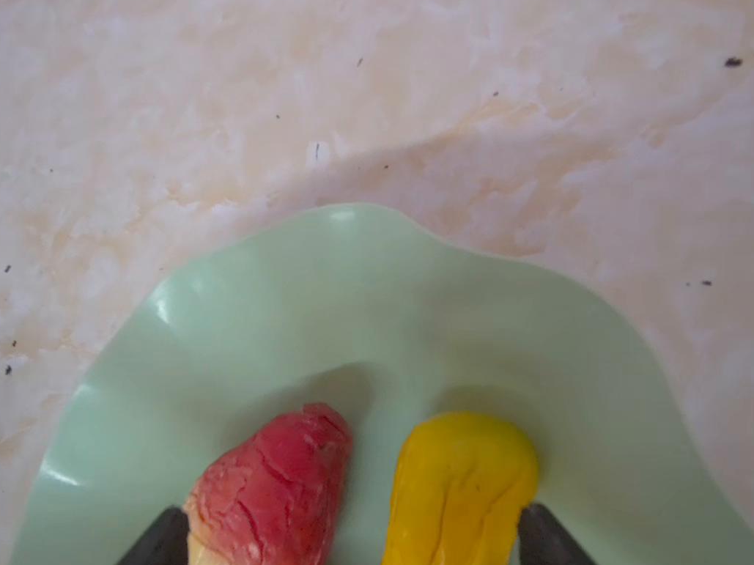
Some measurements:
Question: Which appears later when sweeping across the photo from left to right, the red strawberry located at 261,503 or the yellow-orange gourd?
Answer: the yellow-orange gourd

Question: From the camera's angle, does the yellow-orange gourd head right if it's pushed away from the red strawberry located at 261,503?
Answer: yes

